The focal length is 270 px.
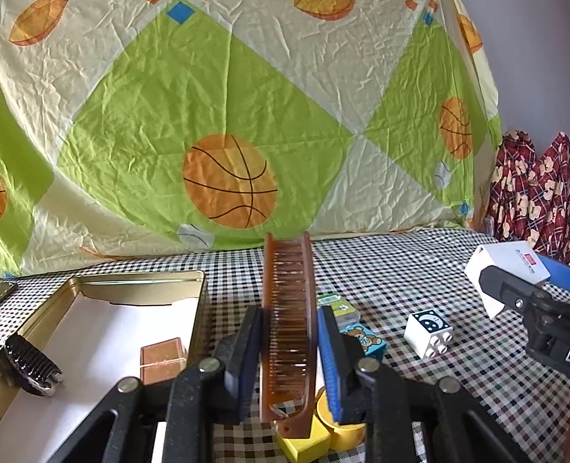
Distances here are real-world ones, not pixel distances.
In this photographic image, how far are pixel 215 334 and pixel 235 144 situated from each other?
0.286 metres

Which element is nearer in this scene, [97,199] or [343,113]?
[97,199]

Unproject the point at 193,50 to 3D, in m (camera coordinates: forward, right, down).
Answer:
(0.341, -0.145, -0.290)

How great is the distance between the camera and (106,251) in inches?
16.12

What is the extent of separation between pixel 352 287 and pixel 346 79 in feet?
1.203

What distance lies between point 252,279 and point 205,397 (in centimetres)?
32.2

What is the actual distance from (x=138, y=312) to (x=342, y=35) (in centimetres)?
56.2

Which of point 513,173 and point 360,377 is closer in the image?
point 360,377

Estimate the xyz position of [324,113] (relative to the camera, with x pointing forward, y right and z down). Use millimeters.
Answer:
(439, 68, -207)

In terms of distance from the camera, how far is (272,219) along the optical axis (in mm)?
464

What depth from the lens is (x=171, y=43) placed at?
1.065 feet

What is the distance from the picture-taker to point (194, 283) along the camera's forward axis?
0.962 ft

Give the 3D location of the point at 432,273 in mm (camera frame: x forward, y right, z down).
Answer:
(388, 239, 66)

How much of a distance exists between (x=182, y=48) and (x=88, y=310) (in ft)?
1.318

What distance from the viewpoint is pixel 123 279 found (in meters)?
0.288

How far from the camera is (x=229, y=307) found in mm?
314

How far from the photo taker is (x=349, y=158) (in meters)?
0.475

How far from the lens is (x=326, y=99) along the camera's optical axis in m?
0.433

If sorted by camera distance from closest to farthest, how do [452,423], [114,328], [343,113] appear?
[452,423] < [114,328] < [343,113]

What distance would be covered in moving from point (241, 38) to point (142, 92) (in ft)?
0.594

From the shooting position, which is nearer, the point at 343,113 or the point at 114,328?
the point at 114,328

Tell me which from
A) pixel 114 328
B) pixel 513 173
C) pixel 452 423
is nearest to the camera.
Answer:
pixel 452 423

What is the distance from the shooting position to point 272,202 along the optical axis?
45.3 centimetres
